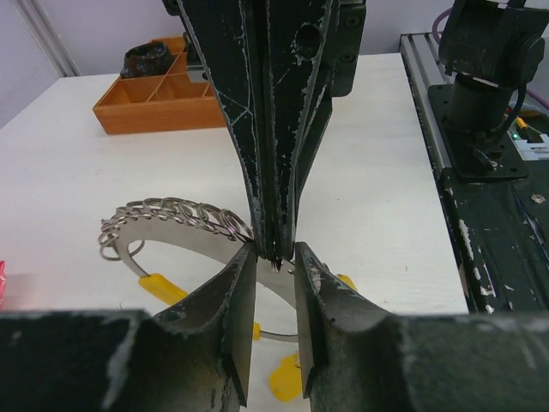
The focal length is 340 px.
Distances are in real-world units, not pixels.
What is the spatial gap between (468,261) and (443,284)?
0.115 feet

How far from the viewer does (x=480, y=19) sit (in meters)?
0.310

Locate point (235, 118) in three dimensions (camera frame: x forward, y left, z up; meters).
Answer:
(0.107, 0.014, 0.028)

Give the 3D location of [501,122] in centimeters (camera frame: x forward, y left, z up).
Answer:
(38.3, -25.6, 9.6)

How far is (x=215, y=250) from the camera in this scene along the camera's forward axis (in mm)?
161

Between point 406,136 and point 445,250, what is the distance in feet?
0.585

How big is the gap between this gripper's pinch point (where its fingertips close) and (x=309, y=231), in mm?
198

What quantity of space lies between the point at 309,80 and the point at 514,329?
85 millimetres

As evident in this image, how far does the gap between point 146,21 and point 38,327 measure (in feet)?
2.521

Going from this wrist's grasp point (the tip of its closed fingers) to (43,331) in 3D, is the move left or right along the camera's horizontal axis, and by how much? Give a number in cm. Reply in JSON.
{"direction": "left", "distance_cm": 2.1}

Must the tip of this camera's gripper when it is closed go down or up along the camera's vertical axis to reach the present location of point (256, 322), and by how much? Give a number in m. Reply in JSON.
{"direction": "down", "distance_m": 0.080}

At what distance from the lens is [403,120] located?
454 millimetres

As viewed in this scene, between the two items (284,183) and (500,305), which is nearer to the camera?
(284,183)

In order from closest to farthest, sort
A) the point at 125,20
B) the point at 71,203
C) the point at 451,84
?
1. the point at 71,203
2. the point at 451,84
3. the point at 125,20

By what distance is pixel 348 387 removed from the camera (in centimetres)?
4.5

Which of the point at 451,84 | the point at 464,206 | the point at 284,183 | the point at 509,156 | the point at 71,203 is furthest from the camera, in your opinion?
the point at 451,84

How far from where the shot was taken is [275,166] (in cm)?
11.3

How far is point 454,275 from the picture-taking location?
0.290 meters

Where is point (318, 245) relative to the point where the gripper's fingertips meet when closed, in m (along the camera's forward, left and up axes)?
(0.181, -0.041, -0.020)

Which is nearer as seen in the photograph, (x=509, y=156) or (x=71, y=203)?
(x=509, y=156)

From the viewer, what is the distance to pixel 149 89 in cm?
55.0

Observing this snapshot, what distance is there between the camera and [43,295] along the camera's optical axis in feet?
1.081

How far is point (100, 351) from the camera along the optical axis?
31 mm

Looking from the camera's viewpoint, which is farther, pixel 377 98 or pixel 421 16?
pixel 421 16

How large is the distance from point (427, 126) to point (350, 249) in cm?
22.7

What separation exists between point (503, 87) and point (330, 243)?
237 millimetres

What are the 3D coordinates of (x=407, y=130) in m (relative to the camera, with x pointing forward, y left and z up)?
(0.438, -0.168, 0.099)
